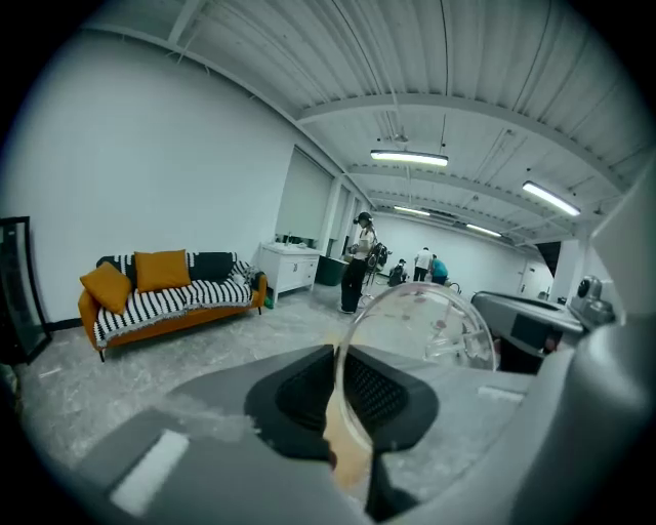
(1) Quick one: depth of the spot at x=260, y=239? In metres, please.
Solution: 2.1 meters
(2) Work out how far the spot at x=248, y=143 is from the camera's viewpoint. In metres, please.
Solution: 1.5 meters
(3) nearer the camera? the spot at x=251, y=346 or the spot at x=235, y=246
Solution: the spot at x=251, y=346
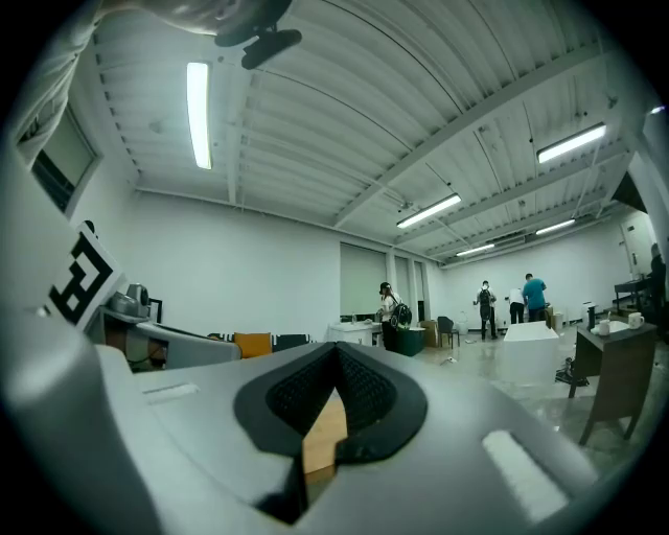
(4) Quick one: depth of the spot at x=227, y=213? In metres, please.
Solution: 2.3 meters
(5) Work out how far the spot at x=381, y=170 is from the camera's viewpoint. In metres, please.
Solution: 1.9 meters
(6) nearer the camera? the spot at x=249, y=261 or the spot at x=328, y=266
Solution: the spot at x=249, y=261
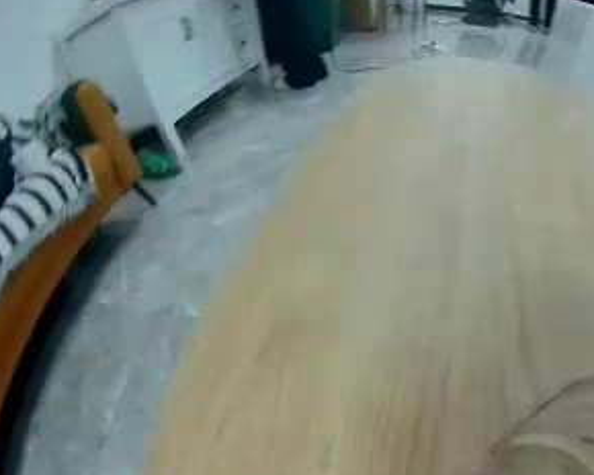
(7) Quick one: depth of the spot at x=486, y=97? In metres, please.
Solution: 0.4 meters
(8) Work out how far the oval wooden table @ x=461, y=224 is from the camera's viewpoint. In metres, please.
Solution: 0.2 meters
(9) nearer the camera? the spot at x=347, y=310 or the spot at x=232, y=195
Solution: the spot at x=347, y=310
